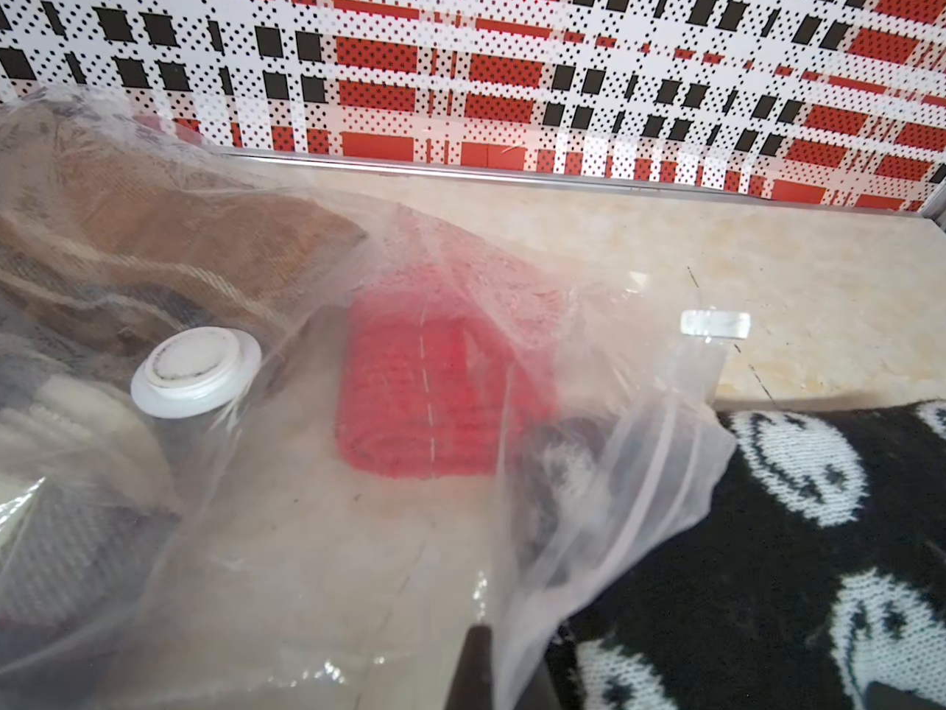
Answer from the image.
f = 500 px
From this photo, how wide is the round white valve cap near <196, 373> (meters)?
Probably around 0.039 metres.
